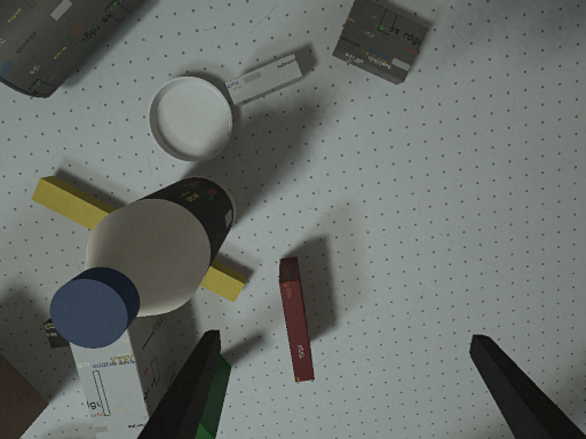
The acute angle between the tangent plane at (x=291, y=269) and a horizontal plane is 89 deg.
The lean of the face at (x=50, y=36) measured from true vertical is 48 deg.
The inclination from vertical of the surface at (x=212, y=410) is 0 deg.
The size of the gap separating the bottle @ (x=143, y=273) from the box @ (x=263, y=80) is 0.066 metres.
